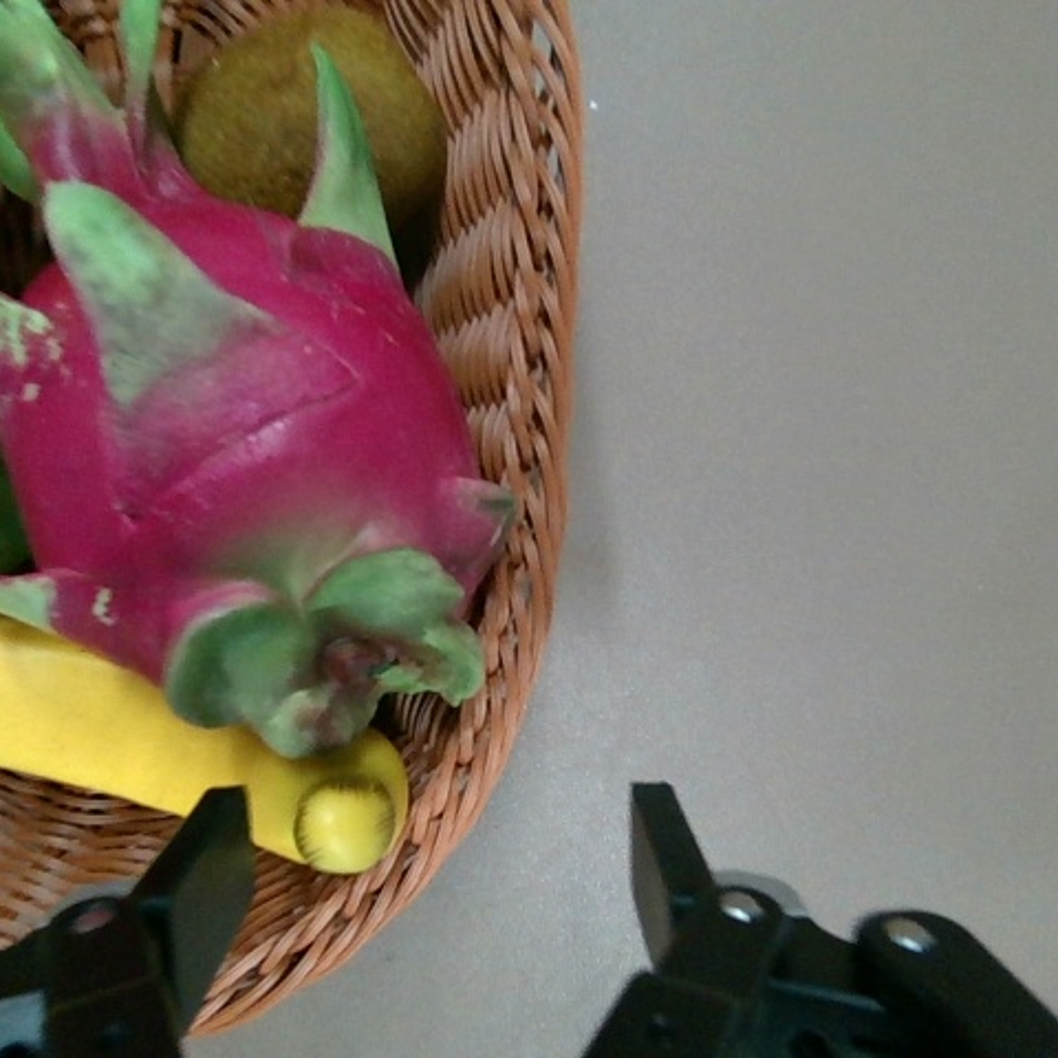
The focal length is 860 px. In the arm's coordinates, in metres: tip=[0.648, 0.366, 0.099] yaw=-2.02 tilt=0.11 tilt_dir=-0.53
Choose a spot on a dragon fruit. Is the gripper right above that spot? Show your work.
Dragon fruit: pixel (214, 395)
Going straight down, the gripper lands at: (447, 789)
Offset right in the picture ~ -0.036 m
Offset up in the picture ~ 0.084 m
Picture right, in the arm's axes = (cos(yaw), sin(yaw)) = (cos(-2.02), sin(-2.02)) = (-0.434, -0.901)
Picture up, in the arm's axes = (-sin(yaw), cos(yaw)) = (0.901, -0.434)
Move = offset right * picture right + offset up * picture up = -0.036 * (-0.434, -0.901) + 0.084 * (0.901, -0.434) = (0.091, -0.004) m
Goal = tip + move = (0.648, 0.366) + (0.091, -0.004) = (0.739, 0.362) m
Distance to move = sqrt(0.091**2 + (-0.004)**2) = 0.091 m
Lined up (within 0.02 m)? 0.091 >= 0.02, so no
